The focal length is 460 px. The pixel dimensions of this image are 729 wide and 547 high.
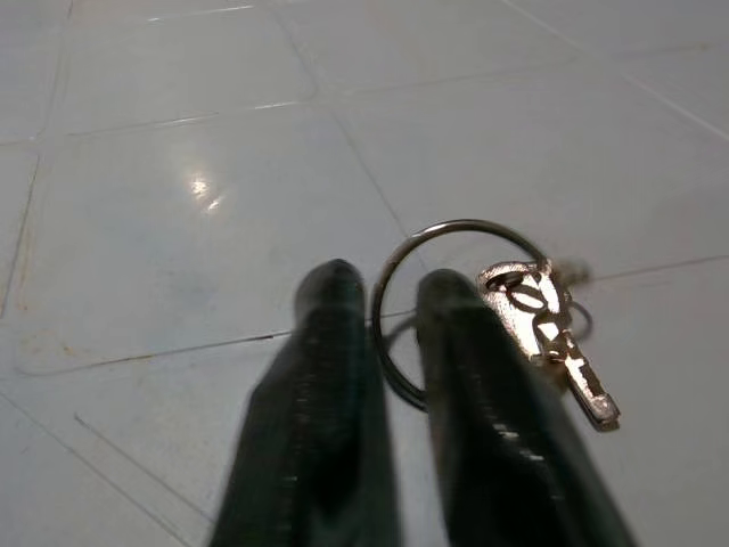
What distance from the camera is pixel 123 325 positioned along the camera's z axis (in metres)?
0.119

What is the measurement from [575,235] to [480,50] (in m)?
0.131

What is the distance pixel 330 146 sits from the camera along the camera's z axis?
0.171 m

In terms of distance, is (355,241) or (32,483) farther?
(355,241)

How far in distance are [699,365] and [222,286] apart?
0.116 metres

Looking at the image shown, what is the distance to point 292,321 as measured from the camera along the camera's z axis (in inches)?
4.48

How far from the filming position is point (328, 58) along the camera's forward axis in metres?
0.223

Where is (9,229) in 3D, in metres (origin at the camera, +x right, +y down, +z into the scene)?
(-0.117, -0.014, 0.152)

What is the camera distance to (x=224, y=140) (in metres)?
0.180

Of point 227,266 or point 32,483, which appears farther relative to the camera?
point 227,266

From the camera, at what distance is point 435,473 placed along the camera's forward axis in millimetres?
85

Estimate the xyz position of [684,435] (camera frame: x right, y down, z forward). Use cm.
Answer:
(6.4, 3.2, 9.1)

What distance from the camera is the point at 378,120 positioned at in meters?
0.181

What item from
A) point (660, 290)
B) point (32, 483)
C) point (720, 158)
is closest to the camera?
point (32, 483)

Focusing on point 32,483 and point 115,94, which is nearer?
point 32,483

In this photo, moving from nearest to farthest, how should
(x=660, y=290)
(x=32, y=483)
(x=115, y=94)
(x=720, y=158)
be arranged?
1. (x=32, y=483)
2. (x=660, y=290)
3. (x=720, y=158)
4. (x=115, y=94)

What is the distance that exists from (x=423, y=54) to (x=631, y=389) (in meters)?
0.180

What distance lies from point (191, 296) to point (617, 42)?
0.721ft

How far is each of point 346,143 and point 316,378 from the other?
12.3cm

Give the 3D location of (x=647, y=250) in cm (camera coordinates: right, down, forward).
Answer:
(7.7, -0.6, 12.4)

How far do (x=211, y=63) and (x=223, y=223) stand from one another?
130mm

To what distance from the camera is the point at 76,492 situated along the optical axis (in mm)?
90

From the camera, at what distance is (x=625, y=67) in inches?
7.79
